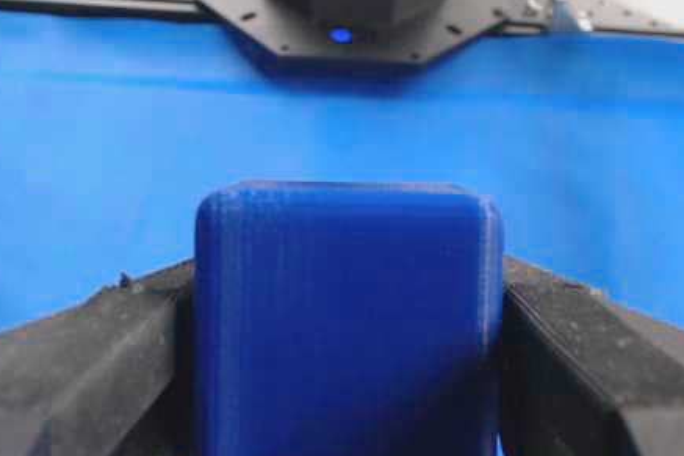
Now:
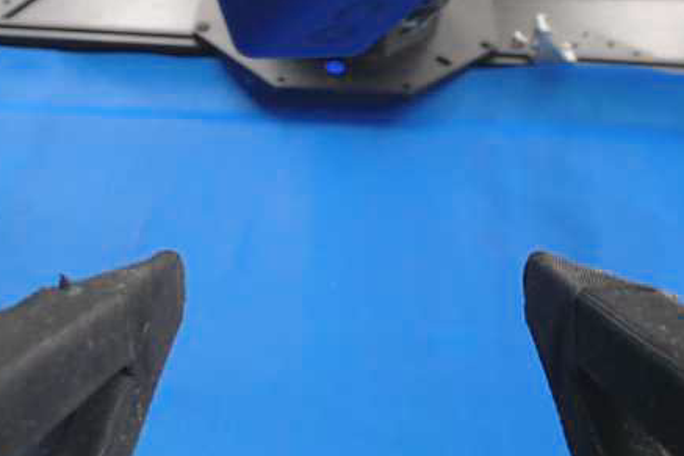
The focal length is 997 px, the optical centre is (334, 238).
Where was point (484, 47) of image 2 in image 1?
[497, 16]
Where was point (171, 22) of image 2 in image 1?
out of view
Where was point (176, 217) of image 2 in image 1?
[175, 191]
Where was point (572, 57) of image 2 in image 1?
[587, 26]
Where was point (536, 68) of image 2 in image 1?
[549, 37]
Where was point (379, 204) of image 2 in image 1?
[386, 179]
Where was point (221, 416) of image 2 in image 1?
hidden
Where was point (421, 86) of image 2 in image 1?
[431, 56]
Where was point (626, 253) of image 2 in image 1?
[641, 233]
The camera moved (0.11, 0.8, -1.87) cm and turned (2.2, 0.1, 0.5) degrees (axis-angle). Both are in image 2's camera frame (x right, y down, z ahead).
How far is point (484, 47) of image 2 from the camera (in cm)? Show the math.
Same point in image 1: (497, 16)
Lens distortion: small
With the camera's turn undone = (497, 16) rotated by (-2.2, -0.1, -0.5) degrees = (492, 55)
Disparity in x = 492 - 484 = 8 px, too small to triangulate
Depth by eye: about 62.5 cm
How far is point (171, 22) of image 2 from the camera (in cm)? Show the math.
Same point in image 1: out of view, so can't triangulate
Depth by eye: about 67.2 cm
